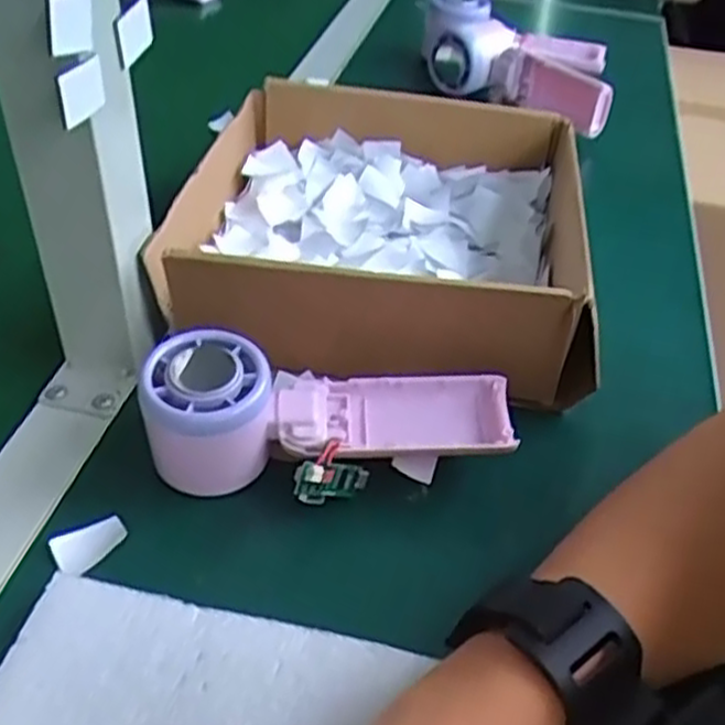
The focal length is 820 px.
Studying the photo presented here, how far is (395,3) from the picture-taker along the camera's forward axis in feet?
2.774

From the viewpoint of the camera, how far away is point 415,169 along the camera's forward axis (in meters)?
0.539

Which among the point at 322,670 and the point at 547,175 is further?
the point at 547,175

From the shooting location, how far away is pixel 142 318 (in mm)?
421

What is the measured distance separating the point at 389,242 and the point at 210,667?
26.9 cm

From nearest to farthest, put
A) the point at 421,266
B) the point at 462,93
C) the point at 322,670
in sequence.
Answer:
the point at 322,670
the point at 421,266
the point at 462,93

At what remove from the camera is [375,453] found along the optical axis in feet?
1.197

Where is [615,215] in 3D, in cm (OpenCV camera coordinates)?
(19.5, -11.4, 63.5)

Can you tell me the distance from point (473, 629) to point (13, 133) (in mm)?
272

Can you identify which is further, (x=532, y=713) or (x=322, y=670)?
(x=322, y=670)

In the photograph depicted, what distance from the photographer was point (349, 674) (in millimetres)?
300

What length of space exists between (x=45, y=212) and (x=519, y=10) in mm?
830

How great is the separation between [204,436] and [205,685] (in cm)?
9.9

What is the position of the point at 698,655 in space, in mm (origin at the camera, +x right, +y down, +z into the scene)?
(123, 107, 299)

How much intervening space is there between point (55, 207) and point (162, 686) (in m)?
0.210

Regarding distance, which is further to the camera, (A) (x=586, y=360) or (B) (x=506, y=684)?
(A) (x=586, y=360)

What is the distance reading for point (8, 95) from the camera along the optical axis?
33.9cm

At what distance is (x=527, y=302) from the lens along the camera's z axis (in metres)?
0.382

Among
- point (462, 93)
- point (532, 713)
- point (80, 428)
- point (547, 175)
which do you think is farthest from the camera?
point (462, 93)

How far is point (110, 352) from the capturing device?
420mm

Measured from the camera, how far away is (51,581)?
0.326 metres

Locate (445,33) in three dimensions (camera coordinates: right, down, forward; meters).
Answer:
(0.068, -0.270, 0.677)
